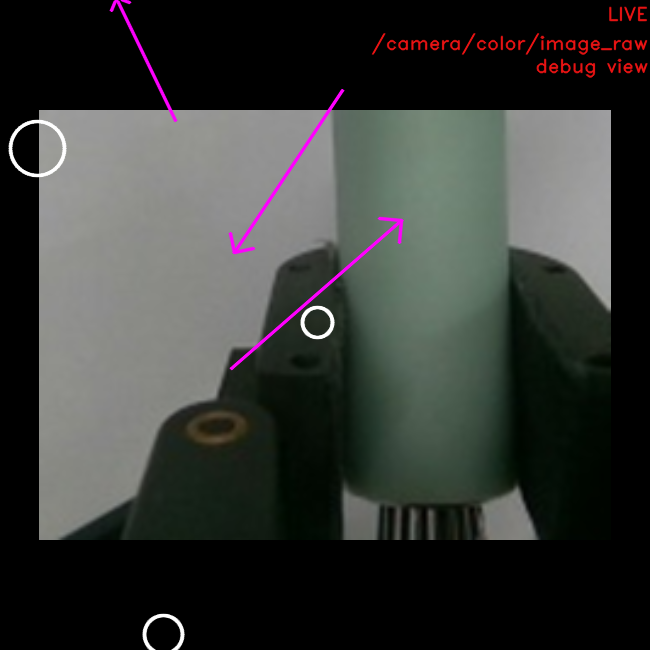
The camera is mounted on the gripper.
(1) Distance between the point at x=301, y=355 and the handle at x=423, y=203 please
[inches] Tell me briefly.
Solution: Looks like 0.9 inches.
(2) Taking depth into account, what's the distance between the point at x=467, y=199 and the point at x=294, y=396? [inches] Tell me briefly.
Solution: About 1.2 inches apart.
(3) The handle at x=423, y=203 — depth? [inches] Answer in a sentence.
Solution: It's roughly 3.4 inches from the lens.
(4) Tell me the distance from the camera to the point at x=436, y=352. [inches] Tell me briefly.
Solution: Around 3.5 inches.
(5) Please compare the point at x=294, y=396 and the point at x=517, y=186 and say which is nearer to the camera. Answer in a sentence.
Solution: The point at x=294, y=396 is nearer.
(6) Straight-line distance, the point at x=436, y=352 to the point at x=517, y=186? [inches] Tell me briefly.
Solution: Close to 3.9 inches.
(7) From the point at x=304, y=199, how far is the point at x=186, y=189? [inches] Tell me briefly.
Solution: Just about 1.1 inches.
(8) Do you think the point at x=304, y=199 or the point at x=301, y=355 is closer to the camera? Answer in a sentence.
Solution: The closer one is the point at x=301, y=355.
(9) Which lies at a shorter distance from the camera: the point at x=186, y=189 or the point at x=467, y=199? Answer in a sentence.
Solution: The closer one is the point at x=467, y=199.
